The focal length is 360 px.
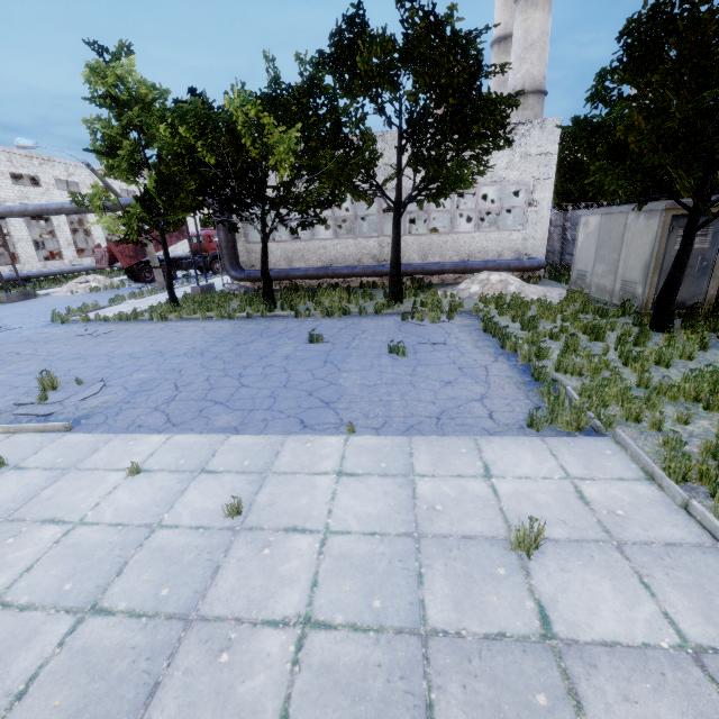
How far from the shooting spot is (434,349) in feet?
31.8

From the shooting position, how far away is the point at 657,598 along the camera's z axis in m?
3.12

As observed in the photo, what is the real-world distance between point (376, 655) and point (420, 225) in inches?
1212

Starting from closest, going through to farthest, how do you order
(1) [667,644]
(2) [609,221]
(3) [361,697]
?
1. (3) [361,697]
2. (1) [667,644]
3. (2) [609,221]

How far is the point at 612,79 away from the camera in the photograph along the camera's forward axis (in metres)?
8.28

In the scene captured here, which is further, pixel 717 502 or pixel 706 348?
pixel 706 348

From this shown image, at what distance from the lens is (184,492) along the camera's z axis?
4.71m

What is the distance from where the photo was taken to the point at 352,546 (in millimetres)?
3777

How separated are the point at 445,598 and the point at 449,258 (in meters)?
19.7

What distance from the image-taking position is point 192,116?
11117 millimetres

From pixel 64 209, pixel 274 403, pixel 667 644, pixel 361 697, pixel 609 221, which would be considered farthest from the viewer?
pixel 64 209

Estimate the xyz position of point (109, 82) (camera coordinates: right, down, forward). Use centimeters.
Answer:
(-920, -1019, 1323)

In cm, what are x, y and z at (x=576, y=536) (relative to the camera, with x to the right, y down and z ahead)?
(228, 185, 376)

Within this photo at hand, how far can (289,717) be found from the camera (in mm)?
2467

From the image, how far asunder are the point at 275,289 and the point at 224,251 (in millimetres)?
3690

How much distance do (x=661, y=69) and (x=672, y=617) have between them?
35.7 feet

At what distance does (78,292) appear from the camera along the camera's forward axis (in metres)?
24.1

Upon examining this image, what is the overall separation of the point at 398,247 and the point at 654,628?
13971 millimetres

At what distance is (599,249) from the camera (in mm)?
14453

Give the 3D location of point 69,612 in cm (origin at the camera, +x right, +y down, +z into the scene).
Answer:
(-262, 228, 324)

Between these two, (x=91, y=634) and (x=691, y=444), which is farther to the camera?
(x=691, y=444)

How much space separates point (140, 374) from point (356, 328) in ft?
21.1
